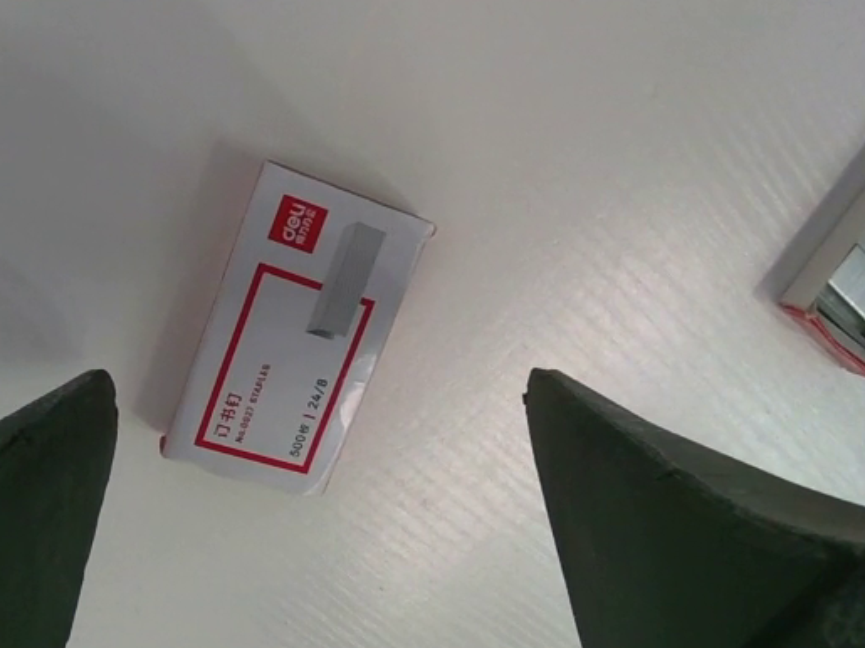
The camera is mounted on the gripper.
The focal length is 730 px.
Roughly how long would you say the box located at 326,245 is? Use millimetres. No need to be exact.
68
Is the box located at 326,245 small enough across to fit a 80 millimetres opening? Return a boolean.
true
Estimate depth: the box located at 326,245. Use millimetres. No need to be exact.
153
